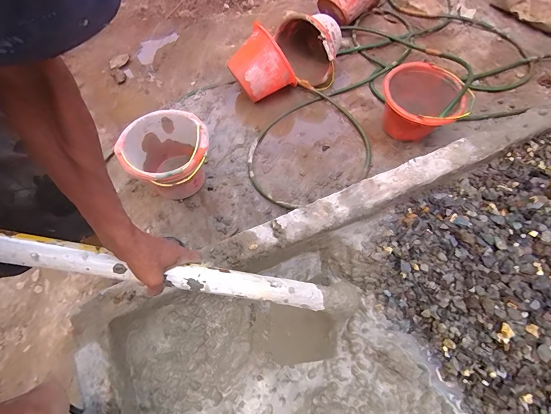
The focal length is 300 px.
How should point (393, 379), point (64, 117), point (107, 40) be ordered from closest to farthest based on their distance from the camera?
point (64, 117) → point (393, 379) → point (107, 40)

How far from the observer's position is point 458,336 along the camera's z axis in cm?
70.1

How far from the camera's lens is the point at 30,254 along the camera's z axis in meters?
0.385

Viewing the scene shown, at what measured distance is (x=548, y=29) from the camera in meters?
1.363

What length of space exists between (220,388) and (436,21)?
161.0 centimetres

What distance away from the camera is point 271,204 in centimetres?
102.0

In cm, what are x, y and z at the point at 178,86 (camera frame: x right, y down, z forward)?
(-42.0, -52.1, 128.9)

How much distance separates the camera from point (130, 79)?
4.258 ft

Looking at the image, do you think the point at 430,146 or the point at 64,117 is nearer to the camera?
the point at 64,117

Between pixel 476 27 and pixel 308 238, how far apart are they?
129.9cm

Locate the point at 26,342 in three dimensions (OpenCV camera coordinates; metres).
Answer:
(-0.741, 0.401, 0.886)

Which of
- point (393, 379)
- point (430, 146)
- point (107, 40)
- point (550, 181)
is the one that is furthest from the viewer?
point (107, 40)

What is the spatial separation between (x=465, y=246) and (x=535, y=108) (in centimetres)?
55.9

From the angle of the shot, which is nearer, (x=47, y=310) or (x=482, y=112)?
(x=47, y=310)

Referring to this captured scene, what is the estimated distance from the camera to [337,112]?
1.223 meters

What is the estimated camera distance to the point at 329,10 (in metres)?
1.346

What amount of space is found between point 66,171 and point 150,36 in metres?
1.430

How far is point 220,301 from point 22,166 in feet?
1.643

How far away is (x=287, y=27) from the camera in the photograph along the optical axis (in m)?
1.202

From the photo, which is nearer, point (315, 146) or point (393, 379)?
point (393, 379)

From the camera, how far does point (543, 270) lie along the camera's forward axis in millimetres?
761

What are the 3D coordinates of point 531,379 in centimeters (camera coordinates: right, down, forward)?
(56.9, 38.4, 66.2)

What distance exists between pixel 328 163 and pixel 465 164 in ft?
1.435
